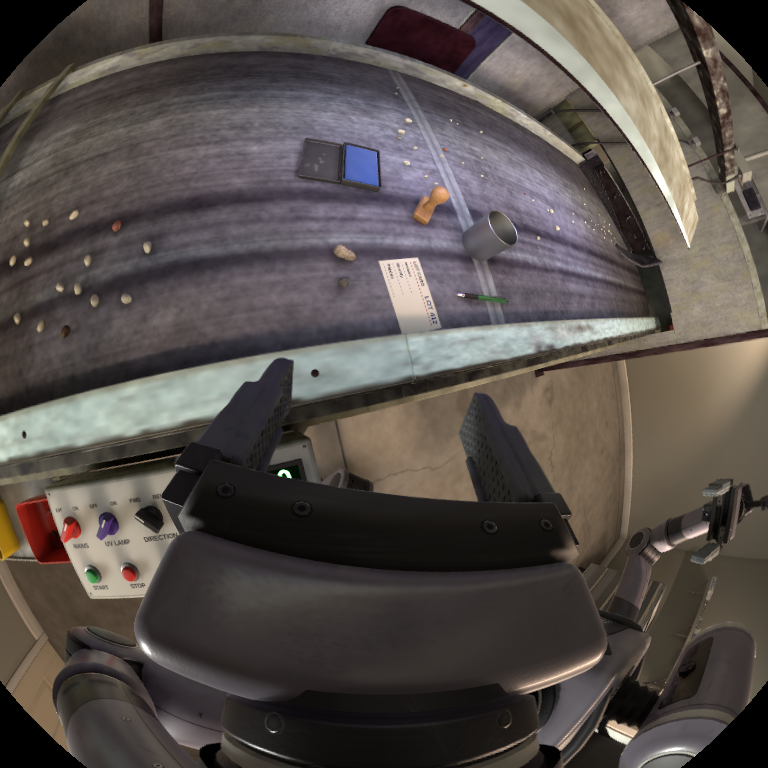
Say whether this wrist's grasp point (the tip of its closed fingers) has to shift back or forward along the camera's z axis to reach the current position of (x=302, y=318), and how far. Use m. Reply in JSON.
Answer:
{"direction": "forward", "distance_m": 0.223}

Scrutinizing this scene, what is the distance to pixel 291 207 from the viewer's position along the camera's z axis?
37.8 centimetres

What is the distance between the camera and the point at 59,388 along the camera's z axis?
21.8cm

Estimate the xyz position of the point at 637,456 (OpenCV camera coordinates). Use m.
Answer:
(2.875, 0.822, 2.367)

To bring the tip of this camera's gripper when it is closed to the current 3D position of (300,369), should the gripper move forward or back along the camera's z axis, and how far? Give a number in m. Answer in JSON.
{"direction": "forward", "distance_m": 0.173}

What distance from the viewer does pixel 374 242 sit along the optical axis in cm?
43.1

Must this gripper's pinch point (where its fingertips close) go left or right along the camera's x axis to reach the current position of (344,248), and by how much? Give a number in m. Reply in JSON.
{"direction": "left", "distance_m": 0.056}

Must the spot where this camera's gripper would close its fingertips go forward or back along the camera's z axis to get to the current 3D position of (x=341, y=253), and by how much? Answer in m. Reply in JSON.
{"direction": "forward", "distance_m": 0.239}

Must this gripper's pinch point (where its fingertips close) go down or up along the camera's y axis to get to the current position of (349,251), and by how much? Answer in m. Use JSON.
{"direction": "up", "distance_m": 0.201}

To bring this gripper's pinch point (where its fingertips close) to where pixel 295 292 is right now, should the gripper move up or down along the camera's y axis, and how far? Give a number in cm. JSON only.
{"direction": "up", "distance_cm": 13.3}

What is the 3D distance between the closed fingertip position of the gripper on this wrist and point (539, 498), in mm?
93

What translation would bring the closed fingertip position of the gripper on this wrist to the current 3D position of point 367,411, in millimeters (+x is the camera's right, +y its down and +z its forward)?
(-31, 45, 410)

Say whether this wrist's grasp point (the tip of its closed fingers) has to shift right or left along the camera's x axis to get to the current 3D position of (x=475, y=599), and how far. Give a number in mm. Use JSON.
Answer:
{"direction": "right", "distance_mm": 18}

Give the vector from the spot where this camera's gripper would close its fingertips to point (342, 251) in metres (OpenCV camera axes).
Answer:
(-0.059, -0.200, 0.238)

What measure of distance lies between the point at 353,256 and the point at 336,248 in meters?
0.03

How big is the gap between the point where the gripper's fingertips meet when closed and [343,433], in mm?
1103

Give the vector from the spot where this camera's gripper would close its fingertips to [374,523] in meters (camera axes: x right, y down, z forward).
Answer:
(-0.001, 0.022, -0.096)

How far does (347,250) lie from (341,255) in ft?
0.04

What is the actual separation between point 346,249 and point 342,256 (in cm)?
1.2

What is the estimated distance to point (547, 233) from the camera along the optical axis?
66.8 centimetres
